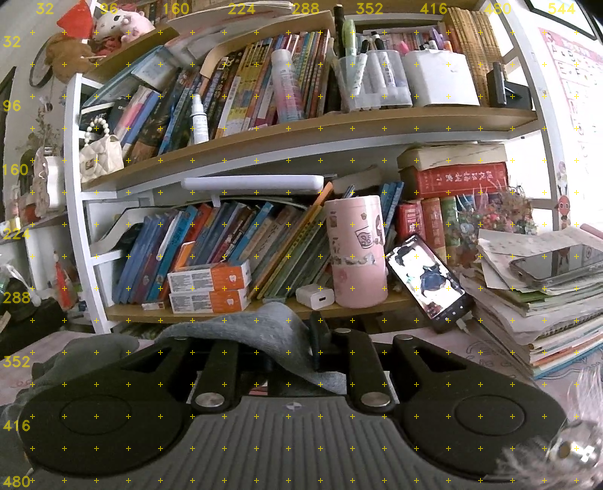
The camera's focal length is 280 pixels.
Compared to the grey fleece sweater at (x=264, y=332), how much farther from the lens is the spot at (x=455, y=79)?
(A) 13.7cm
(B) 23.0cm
B
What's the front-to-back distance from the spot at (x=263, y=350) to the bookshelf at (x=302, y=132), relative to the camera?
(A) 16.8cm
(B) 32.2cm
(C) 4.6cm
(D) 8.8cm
B
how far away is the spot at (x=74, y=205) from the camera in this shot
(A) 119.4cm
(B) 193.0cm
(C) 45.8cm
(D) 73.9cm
C
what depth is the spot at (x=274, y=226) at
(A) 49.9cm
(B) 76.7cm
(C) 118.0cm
A
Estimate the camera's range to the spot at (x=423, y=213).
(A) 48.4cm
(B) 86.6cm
A
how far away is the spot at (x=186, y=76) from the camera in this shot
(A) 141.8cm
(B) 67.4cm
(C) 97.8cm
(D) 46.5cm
D
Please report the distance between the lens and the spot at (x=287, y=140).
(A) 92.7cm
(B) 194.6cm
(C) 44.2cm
C
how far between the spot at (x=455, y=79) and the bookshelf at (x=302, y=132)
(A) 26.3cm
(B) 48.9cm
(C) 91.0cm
A
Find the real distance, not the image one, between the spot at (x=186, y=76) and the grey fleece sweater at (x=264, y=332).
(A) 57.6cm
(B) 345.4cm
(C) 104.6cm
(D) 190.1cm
A
